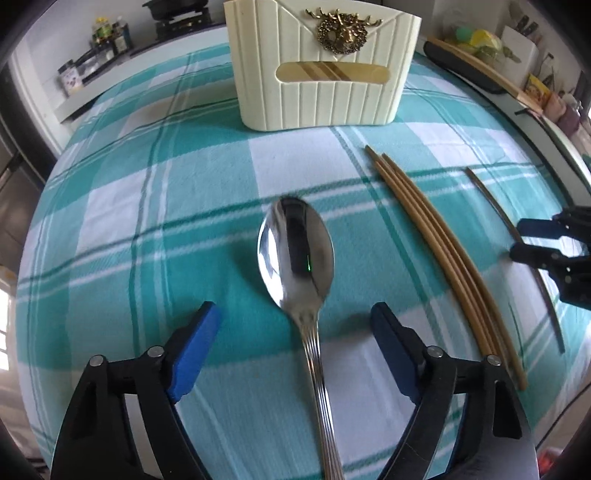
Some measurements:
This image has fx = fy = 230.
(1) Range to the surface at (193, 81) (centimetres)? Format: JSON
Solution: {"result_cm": 26.7}
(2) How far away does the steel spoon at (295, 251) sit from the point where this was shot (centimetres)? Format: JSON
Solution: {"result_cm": 11.7}
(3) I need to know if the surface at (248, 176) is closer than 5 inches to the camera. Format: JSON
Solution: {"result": false}
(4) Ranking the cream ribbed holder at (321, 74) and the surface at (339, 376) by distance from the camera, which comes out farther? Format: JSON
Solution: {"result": "cream ribbed holder at (321, 74)"}
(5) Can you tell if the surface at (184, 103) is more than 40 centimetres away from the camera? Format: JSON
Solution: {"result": false}
